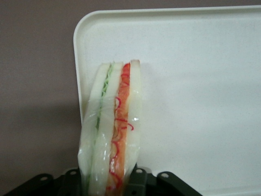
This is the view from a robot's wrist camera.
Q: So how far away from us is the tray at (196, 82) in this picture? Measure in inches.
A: The depth is 8.3 in.
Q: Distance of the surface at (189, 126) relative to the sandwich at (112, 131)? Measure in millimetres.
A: Close to 129 mm.
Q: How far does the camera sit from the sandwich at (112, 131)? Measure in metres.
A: It's 0.126 m away.
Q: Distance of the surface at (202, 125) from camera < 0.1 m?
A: no
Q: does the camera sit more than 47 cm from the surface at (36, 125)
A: no
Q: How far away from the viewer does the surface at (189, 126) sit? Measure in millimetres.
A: Close to 215 mm.
